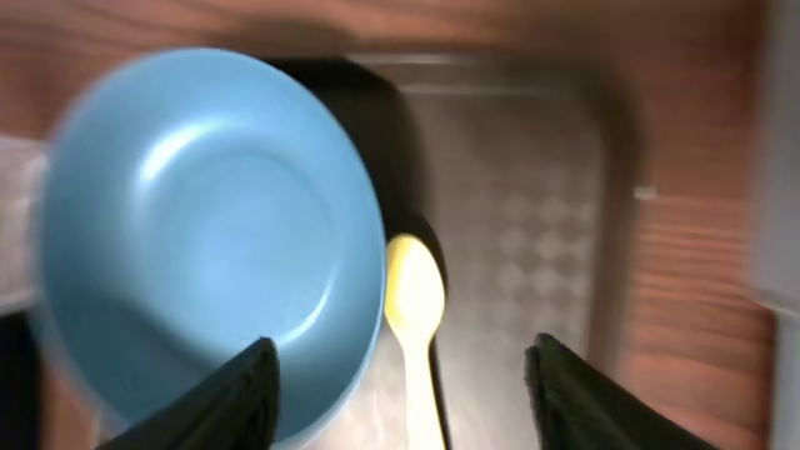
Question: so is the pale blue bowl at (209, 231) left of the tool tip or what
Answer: Yes.

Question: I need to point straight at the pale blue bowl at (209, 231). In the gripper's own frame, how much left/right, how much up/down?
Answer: 4.5 inches to the left / 1.4 inches down.

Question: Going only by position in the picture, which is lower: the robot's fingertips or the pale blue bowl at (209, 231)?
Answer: The robot's fingertips.

